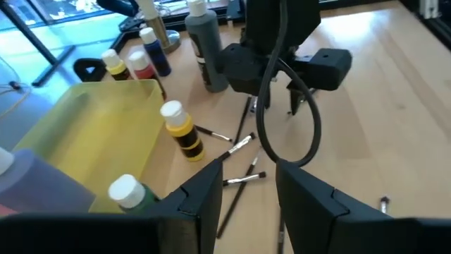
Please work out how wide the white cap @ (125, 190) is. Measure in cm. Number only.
3.2
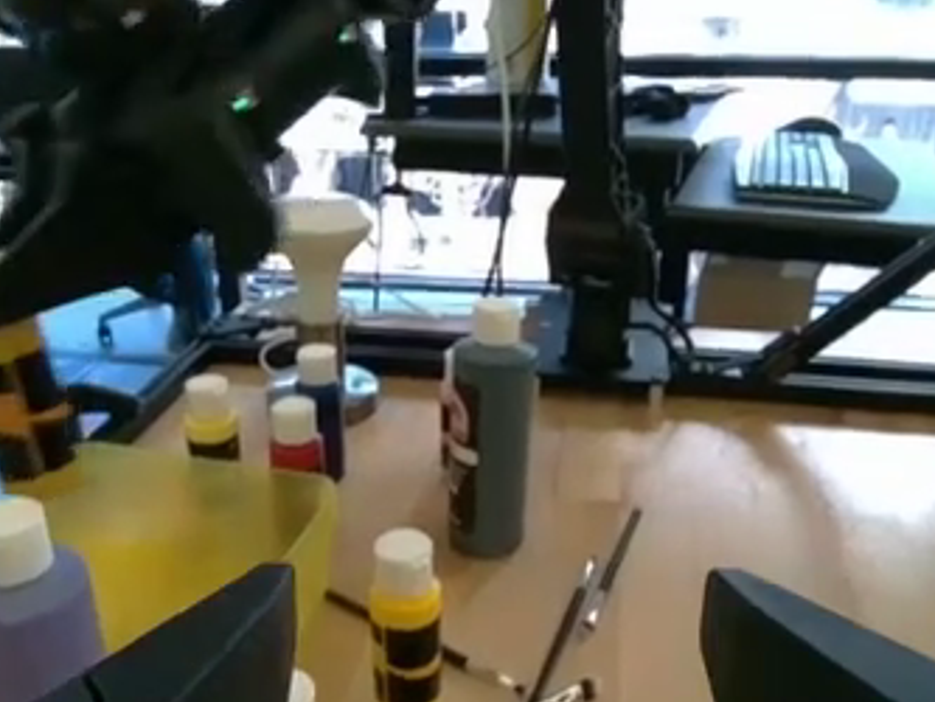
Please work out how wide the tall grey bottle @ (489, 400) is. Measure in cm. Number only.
4.9
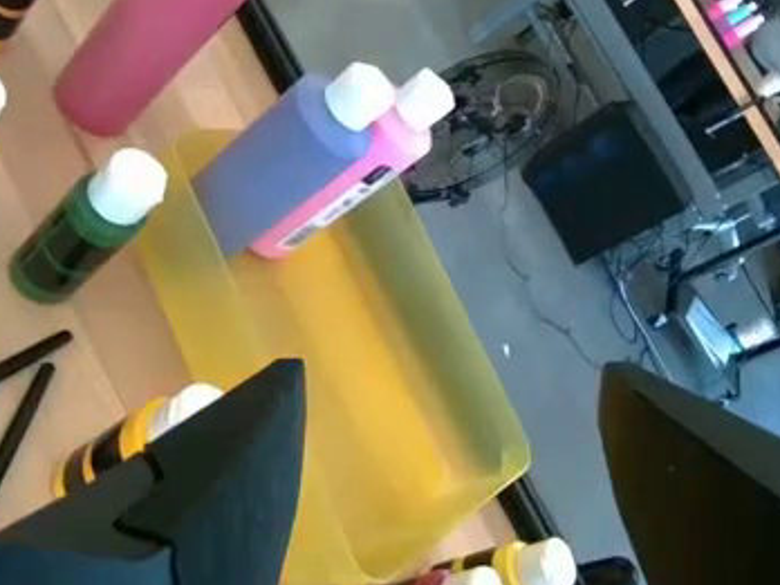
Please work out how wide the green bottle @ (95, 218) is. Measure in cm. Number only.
3.0
